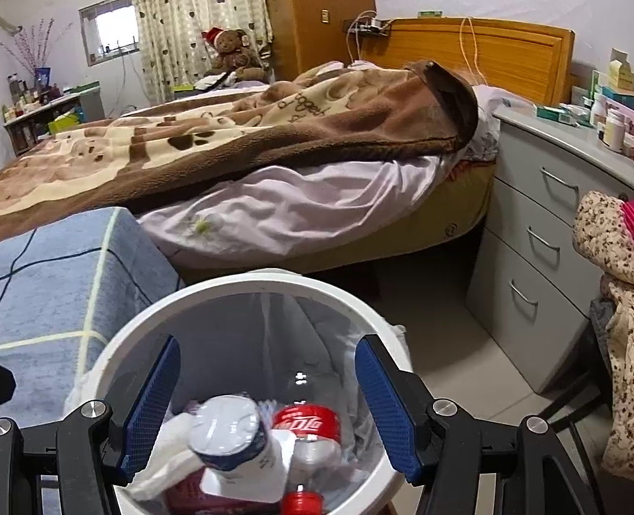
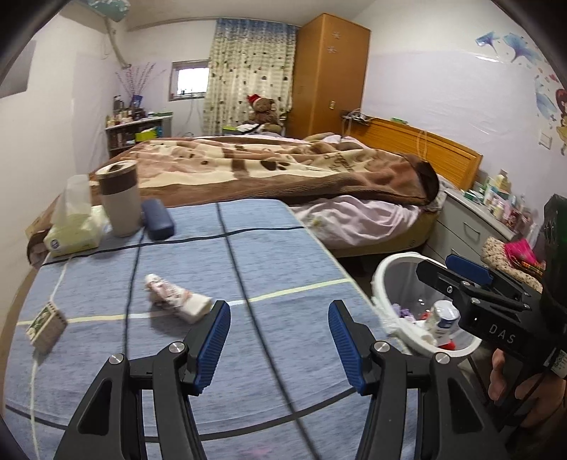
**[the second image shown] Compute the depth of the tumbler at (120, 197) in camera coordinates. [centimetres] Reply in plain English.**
About 30.5 centimeters from the camera.

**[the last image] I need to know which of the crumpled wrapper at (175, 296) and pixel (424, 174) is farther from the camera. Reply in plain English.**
Looks like pixel (424, 174).

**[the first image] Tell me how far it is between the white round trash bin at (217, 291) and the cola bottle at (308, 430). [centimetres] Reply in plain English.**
roughly 14.7 centimeters

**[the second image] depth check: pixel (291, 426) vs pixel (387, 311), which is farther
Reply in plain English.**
Pixel (387, 311), I'd say.

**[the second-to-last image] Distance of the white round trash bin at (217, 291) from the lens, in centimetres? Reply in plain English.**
30.0 centimeters, roughly.

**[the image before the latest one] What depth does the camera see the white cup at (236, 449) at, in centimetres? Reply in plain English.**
It's roughly 16.8 centimeters from the lens.

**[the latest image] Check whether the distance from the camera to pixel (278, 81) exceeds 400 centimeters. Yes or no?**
no

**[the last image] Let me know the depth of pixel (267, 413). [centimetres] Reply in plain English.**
About 15.9 centimeters from the camera.

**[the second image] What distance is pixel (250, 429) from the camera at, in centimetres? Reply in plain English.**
I'd estimate 14.4 centimeters.

